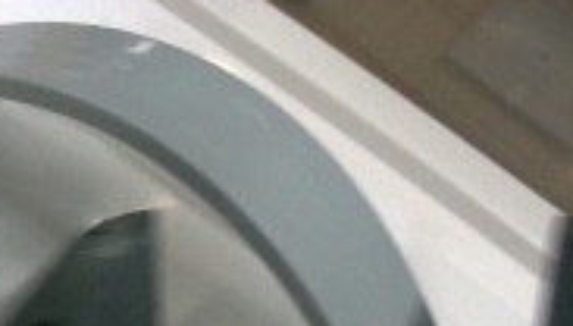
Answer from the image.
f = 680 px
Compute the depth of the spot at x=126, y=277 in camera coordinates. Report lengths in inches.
3 inches.
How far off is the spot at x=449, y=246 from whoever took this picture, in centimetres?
16 centimetres.
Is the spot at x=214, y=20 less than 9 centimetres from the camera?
No.
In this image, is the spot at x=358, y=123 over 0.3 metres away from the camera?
No.
